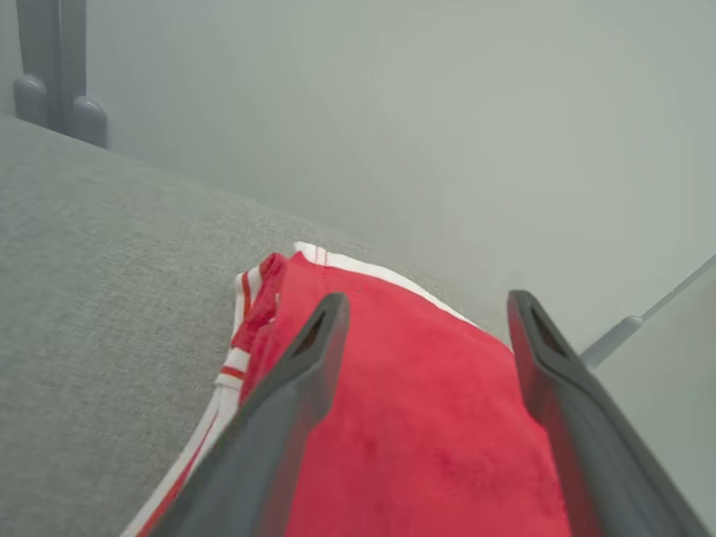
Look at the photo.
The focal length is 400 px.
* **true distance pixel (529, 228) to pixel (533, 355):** 58.4 cm.
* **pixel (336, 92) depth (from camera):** 51.6 cm.
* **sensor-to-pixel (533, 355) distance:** 8.3 cm.
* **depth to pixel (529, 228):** 61.1 cm.
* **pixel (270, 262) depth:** 21.9 cm.
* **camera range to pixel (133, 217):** 25.8 cm.
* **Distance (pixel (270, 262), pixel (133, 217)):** 10.0 cm.
